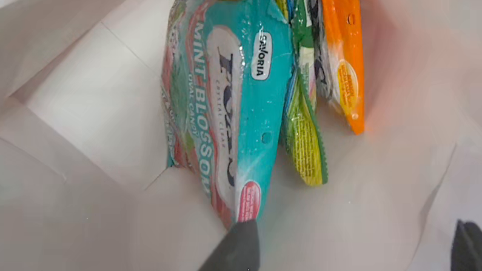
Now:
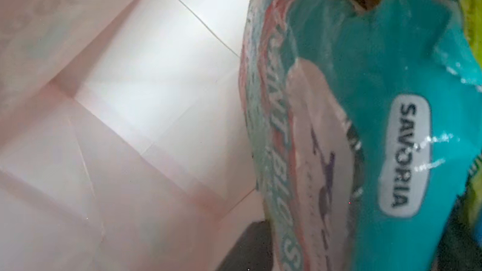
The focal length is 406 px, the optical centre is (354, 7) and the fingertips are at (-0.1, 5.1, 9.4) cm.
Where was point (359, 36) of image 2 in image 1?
[241, 8]
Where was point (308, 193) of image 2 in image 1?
[217, 96]
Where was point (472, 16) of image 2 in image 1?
[277, 3]
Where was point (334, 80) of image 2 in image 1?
[232, 28]
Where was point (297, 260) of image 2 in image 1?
[209, 151]
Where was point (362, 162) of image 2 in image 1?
[245, 61]
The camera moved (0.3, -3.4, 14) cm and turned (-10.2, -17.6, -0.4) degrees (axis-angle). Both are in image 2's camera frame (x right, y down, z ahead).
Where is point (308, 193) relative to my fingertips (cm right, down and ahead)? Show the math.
In image 1: (217, 96)
Lens distortion: small
With the camera's turn undone = (217, 96) rotated by (10.2, 17.6, 0.4) degrees = (348, 19)
Shift in y = 19 - 193 = -174 px
Pixels from centre = 19 - 7 = 12 px
Depth = (focal length * move down - pixels from centre * move ahead) / shift = (406 * (-3.4) - 12 * 14) / (-174) = (-1380.4 - 168) / (-174) = -1548.4 / (-174) = 8.9 cm
Right of the camera ≈ -1.0 cm
Down from the camera ≈ 3.8 cm
Offset = (right, down, depth) - fingertips = (-1.0, 3.8, 8.9) - (-0.1, 5.1, 9.4) = (-0.9, -1.3, -0.5) cm
Between the fingers? maybe
